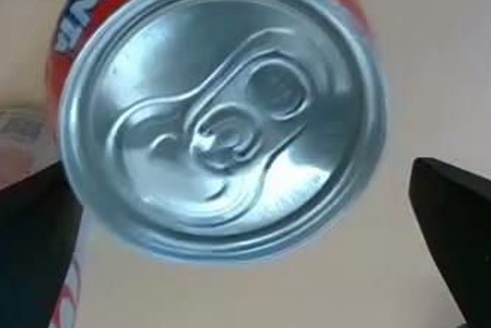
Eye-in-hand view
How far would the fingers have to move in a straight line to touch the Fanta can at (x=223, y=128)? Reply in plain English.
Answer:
From the fingertips, the distance to the Fanta can at (x=223, y=128) comes to 29 millimeters.
